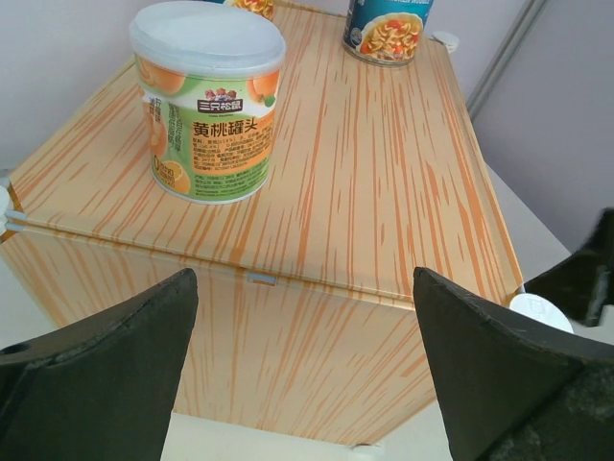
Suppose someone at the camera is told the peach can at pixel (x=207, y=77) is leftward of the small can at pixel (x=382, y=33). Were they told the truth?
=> yes
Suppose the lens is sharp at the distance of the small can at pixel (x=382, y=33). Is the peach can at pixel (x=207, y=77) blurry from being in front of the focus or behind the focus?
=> in front of the focus
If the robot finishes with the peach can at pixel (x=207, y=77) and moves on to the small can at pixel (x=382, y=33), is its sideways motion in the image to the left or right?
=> right
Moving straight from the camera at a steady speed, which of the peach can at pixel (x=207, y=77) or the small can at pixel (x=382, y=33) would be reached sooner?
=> the peach can
